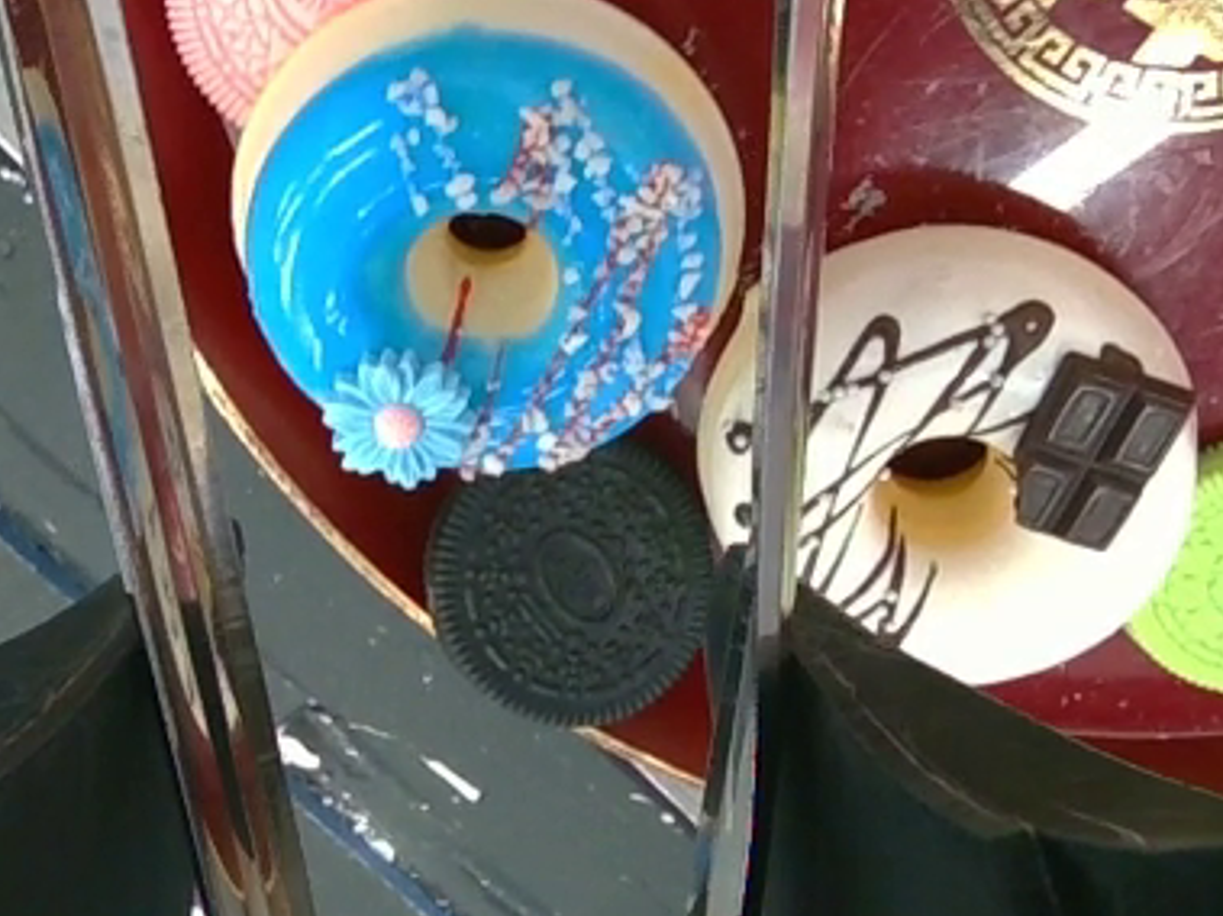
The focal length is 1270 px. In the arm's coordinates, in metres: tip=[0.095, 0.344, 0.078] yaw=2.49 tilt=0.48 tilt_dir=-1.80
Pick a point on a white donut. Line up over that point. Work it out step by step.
White donut: pixel (950, 327)
Spot straight below the gripper: (513, 464)
Offset right in the image ≈ 0.054 m
Offset up in the image ≈ 0.023 m
Image right, in the arm's axes = (cos(yaw), sin(yaw)) = (cos(2.49), sin(2.49)) = (-0.795, 0.606)
Image up, in the arm's axes = (-sin(yaw), cos(yaw)) = (-0.606, -0.795)
Move = offset right × image right + offset up × image up = 0.054 × (-0.795, 0.606) + 0.023 × (-0.606, -0.795) = (-0.057, 0.014) m
Goal = tip + move = (0.095, 0.344) + (-0.057, 0.014) = (0.038, 0.358) m
Length of the move = √((-0.057)² + 0.014²) = 0.059 m
Already lined up (within 0.02 m)? 0.059 ≥ 0.02, so no
